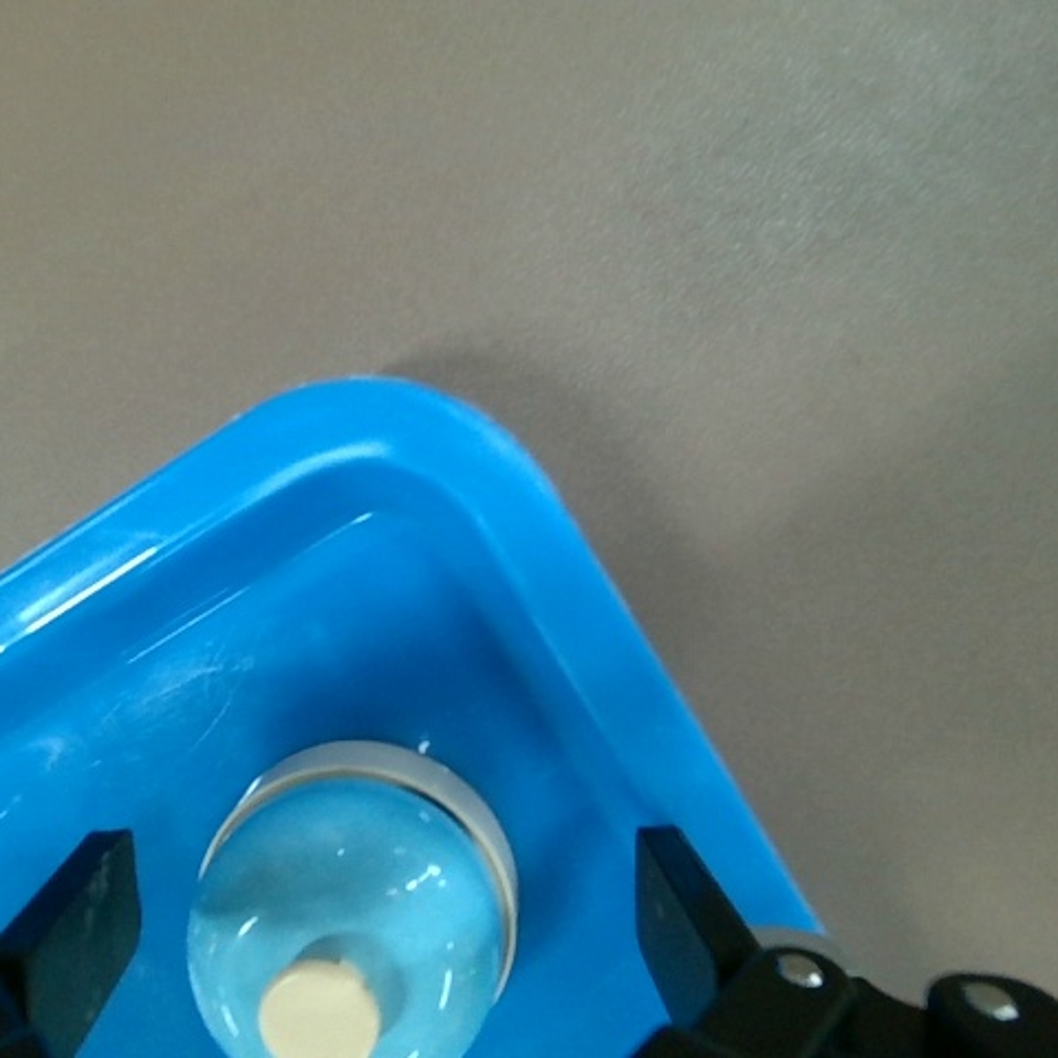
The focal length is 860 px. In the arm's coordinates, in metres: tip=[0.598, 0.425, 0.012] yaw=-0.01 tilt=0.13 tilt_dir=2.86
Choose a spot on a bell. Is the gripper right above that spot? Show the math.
Bell: at (355, 898)
Spot straight below the gripper: (385, 842)
Gap right in the image ≈ -0.001 m
Gap up in the image ≈ 0.000 m
Image right, in the arm's axes = (cos(yaw), sin(yaw)) = (cos(-0.01), sin(-0.01)) = (1.000, -0.010)
Image up, in the arm's axes = (-sin(yaw), cos(yaw)) = (0.010, 1.000)
Move = gap right · image right + gap up · image up = -0.001 · (1.000, -0.010) + 0.000 · (0.010, 1.000) = (-0.001, 0.000) m
Target = tip + move = (0.598, 0.425) + (-0.001, 0.000) = (0.597, 0.425) m
Length of the move = √((-0.001)² + 0.000²) = 0.001 m
Lined up (within 0.02 m)? 0.001 < 0.02, so yes
